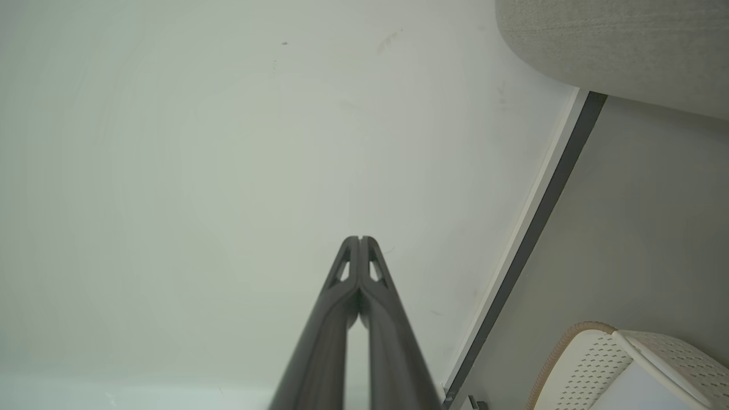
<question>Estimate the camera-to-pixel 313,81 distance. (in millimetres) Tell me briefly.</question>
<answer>Measured from the camera, pixel 313,81 is 471 mm away.</answer>
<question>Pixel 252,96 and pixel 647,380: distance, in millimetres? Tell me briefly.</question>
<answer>The distance separating pixel 252,96 and pixel 647,380 is roughly 751 mm.</answer>
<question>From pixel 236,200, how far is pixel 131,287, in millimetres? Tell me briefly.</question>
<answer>The direct distance between pixel 236,200 and pixel 131,287 works out to 392 mm.</answer>
